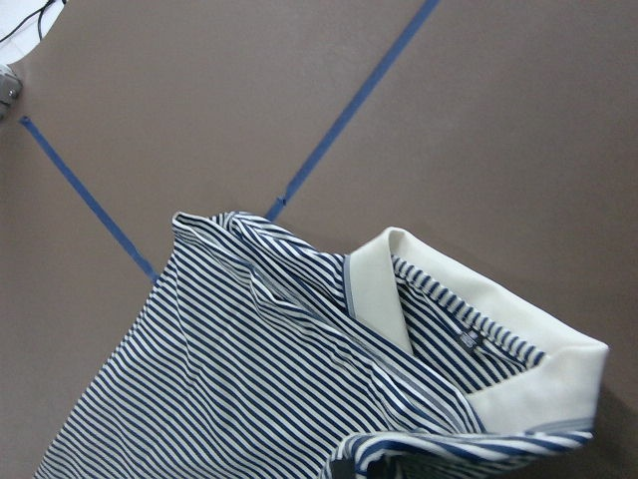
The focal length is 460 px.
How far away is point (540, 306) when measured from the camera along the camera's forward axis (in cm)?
28.7

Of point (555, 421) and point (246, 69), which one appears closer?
point (555, 421)

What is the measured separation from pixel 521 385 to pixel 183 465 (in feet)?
0.854

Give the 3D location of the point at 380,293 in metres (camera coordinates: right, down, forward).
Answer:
(0.042, 0.039, 0.320)

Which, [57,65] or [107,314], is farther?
[57,65]

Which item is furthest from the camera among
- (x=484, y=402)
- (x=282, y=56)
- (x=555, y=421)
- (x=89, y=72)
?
(x=89, y=72)

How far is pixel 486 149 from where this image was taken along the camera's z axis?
1.039ft

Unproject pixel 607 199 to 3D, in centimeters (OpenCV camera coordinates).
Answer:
(17.6, -2.4, 28.2)

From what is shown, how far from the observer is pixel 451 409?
28.6 cm

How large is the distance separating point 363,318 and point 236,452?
0.141m

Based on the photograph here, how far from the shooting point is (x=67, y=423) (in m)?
0.414

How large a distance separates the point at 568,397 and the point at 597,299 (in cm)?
6.4

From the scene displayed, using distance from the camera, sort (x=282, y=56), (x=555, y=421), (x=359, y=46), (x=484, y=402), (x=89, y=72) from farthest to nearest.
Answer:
(x=89, y=72) → (x=282, y=56) → (x=359, y=46) → (x=484, y=402) → (x=555, y=421)

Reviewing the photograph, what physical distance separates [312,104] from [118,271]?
0.236m

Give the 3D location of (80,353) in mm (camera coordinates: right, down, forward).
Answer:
(-223, 108, 428)

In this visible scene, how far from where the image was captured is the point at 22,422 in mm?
442

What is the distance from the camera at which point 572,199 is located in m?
0.289

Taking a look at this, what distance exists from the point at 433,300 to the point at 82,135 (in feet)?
1.323

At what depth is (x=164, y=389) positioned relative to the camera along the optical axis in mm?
379

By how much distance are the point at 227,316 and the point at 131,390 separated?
112mm

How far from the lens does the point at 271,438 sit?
336 millimetres

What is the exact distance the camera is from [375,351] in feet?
1.031
